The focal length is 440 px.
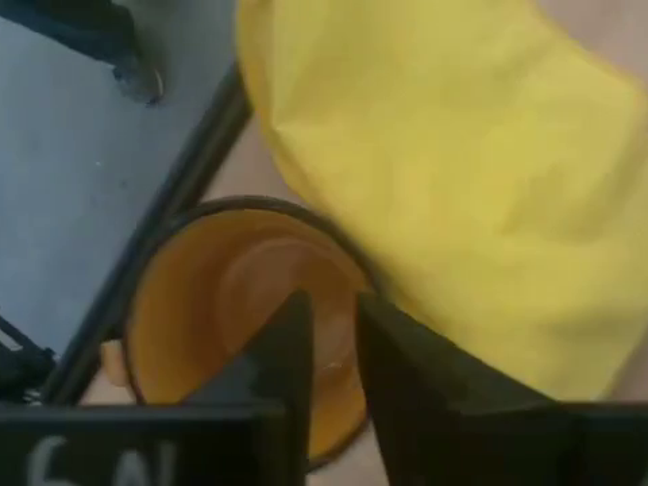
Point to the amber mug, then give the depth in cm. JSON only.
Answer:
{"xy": [222, 311], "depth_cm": 25.3}

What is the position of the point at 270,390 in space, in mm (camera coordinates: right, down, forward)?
(-7, 20, 59)

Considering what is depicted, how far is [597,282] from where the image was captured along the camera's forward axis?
8.90 inches

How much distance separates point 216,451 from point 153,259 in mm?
169

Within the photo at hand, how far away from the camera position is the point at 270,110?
223 mm

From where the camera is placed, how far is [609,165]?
0.23 meters

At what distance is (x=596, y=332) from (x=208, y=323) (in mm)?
200

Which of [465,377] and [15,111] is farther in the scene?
[15,111]

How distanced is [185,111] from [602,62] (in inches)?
37.57

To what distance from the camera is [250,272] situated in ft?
0.84

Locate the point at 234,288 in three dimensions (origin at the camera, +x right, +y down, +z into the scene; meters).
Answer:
(-0.054, 0.027, 0.256)

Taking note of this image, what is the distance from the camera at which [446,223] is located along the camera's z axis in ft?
0.76

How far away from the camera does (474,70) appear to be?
24.4 centimetres

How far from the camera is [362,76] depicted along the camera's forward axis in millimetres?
239

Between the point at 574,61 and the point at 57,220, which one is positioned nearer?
the point at 574,61

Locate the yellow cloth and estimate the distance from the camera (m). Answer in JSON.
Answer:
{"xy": [463, 177], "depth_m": 0.236}

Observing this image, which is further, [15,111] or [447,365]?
[15,111]

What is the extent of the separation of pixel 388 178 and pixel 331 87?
0.06 metres

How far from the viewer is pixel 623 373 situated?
0.24 meters
